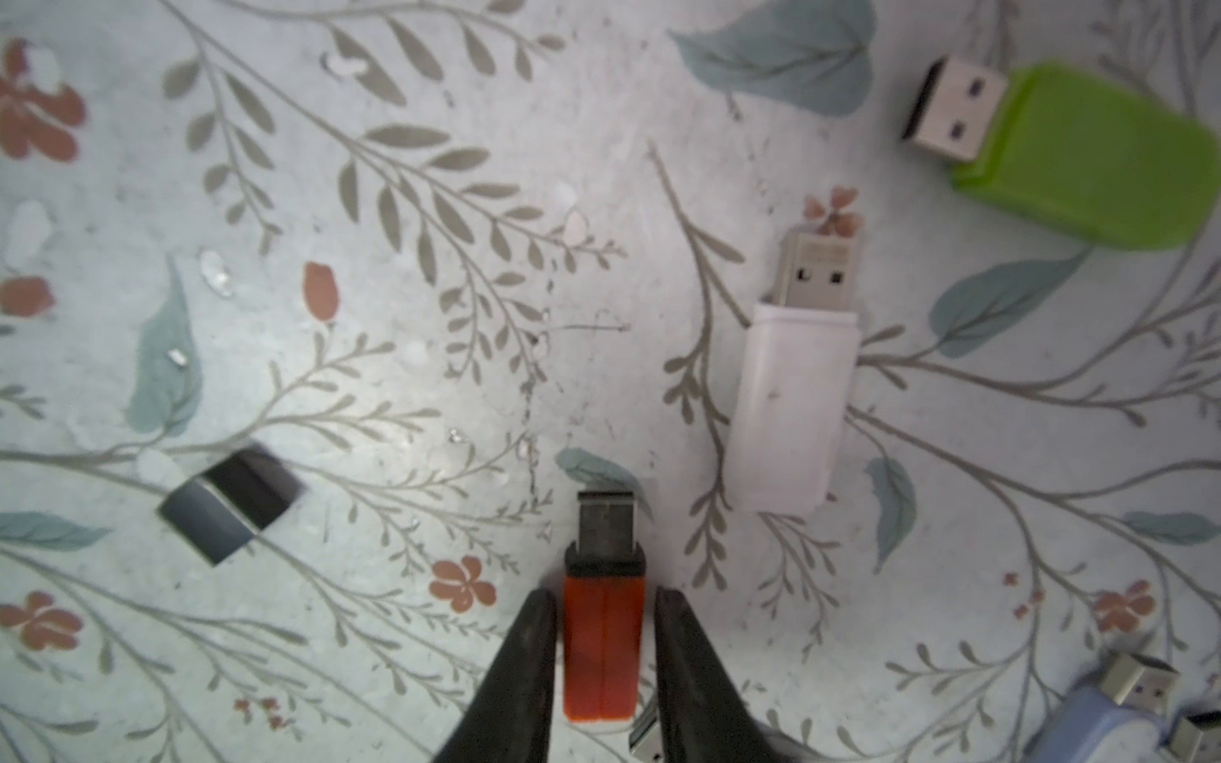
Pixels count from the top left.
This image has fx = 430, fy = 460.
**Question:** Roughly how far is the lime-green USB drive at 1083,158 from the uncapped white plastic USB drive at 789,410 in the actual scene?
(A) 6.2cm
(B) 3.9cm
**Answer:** A

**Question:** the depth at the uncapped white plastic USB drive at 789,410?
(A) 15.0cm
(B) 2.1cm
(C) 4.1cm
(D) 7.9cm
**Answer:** D

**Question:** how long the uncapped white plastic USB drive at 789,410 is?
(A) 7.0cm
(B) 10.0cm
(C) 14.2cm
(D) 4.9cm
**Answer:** D

